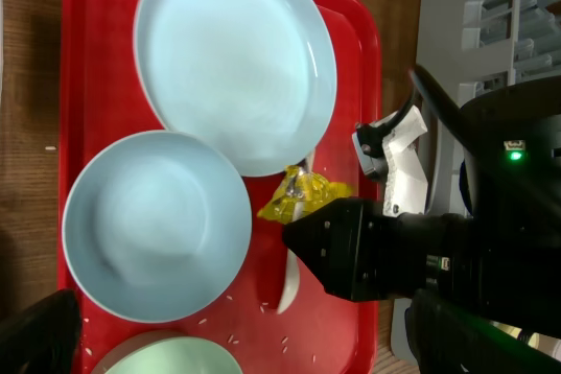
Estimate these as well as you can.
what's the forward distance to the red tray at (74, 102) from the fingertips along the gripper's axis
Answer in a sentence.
Depth-wise, along the approach, the red tray at (74, 102) lies in front of the fingers by 155mm.

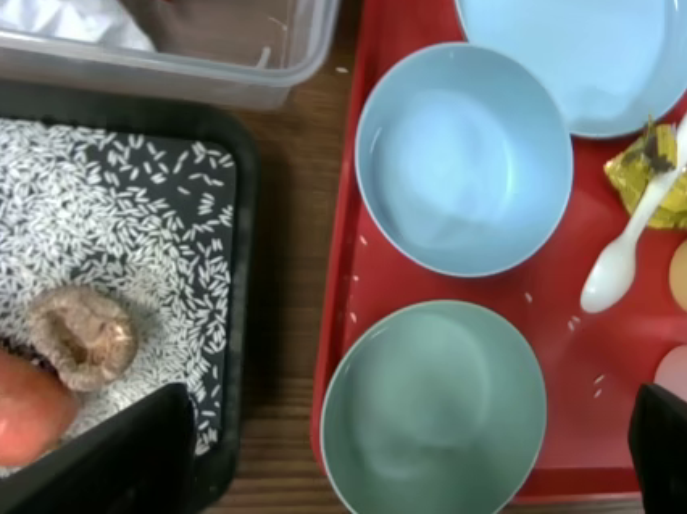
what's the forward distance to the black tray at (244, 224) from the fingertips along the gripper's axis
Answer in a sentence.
Depth-wise, along the approach, the black tray at (244, 224) lies in front of the fingers by 166mm.

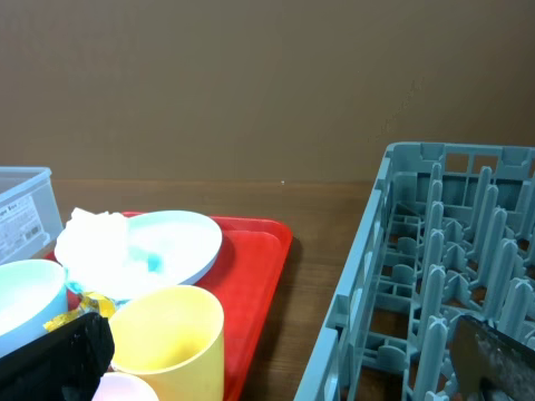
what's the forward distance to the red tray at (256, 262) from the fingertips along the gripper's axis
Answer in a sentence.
Depth-wise, along the approach, the red tray at (256, 262) lies in front of the fingers by 286mm.

